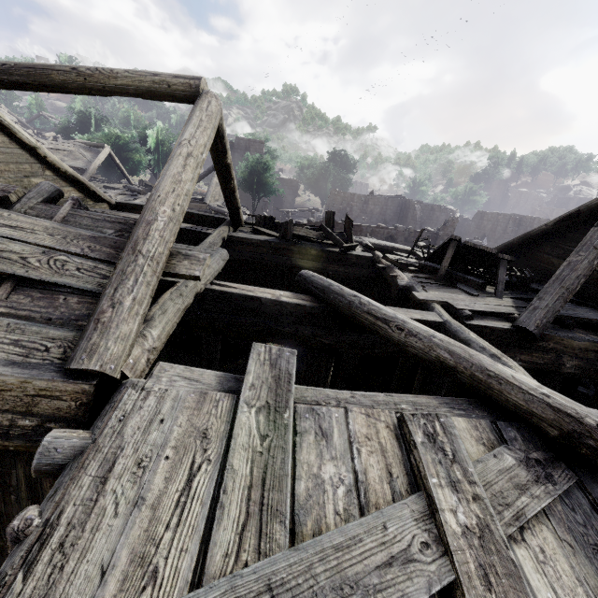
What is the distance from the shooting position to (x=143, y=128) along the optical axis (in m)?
34.7

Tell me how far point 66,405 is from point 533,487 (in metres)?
4.03

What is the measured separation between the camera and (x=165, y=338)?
368 cm

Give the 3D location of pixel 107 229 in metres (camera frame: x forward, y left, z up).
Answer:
(3.95, 2.52, 0.92)

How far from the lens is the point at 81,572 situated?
1.66m

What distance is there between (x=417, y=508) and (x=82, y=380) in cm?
289

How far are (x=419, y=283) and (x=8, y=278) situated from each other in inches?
279

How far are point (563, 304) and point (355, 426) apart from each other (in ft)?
16.9

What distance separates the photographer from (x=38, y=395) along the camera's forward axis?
104 inches

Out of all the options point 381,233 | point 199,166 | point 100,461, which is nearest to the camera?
point 100,461

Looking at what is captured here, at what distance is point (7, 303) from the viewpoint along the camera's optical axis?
10.1 ft

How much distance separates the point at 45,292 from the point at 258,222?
6939 millimetres

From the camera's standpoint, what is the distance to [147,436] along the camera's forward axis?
233cm

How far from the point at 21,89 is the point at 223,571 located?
8.11 m

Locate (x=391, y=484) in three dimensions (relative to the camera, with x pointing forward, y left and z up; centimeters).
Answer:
(233, -72, -145)

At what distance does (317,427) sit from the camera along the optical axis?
8.64ft

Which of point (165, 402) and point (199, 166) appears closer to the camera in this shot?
point (165, 402)

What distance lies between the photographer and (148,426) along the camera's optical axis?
2.39m

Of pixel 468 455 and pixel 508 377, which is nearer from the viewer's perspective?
pixel 468 455

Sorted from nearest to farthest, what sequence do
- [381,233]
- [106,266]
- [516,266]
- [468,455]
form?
[468,455] < [106,266] < [516,266] < [381,233]

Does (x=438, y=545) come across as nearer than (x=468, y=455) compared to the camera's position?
Yes

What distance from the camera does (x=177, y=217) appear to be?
12.6 ft

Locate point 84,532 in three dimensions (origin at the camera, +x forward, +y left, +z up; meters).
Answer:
(1.81, 1.29, -1.41)
